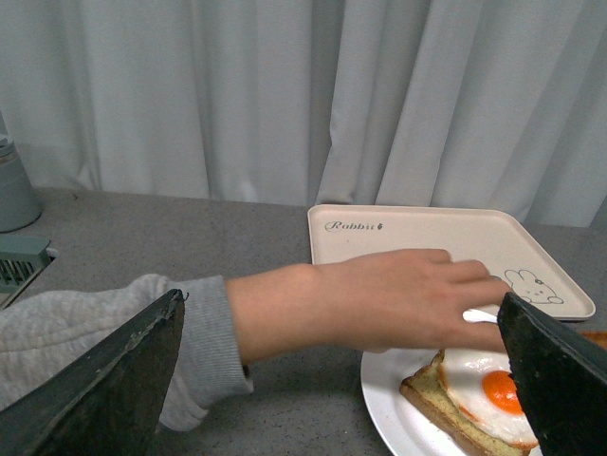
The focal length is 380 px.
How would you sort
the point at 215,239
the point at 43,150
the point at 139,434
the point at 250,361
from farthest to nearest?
the point at 43,150 > the point at 215,239 > the point at 250,361 > the point at 139,434

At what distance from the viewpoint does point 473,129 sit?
1.968 feet

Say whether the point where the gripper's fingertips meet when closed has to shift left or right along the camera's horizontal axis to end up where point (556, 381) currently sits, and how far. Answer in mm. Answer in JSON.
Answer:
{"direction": "right", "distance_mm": 43}

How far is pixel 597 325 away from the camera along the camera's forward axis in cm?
48.9

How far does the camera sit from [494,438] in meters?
0.31

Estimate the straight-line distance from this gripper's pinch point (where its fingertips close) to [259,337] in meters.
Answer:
0.15

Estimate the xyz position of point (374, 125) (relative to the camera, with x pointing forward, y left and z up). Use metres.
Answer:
(0.607, -0.114, 0.173)

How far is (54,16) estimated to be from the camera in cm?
54.7

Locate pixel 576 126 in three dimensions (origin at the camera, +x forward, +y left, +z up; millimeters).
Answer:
(610, -444, 174)

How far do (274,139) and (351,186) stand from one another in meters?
0.15

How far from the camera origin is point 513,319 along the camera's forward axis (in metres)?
0.09

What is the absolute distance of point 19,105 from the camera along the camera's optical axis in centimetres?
60.3

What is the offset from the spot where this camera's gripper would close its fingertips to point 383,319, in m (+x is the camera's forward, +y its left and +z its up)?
(0.143, -0.042, -0.037)

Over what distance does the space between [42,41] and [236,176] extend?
1.131 ft

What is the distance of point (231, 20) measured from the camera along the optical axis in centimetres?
52.5

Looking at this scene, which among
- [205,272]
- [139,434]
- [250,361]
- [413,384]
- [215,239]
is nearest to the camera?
[139,434]

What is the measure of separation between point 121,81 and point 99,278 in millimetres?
304

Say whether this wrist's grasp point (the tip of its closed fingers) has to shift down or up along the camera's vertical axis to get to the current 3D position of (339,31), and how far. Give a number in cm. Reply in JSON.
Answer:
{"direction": "up", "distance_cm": 30.8}

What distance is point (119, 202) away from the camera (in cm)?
65.9

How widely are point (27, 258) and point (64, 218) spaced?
0.353 feet

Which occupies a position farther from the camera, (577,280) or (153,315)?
(577,280)

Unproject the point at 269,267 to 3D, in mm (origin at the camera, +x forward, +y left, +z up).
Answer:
(537, 47, -48)

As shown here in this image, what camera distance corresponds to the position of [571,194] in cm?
67.4

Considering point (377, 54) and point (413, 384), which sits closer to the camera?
point (413, 384)

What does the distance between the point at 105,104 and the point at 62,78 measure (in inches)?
3.11

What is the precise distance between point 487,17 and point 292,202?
40.2cm
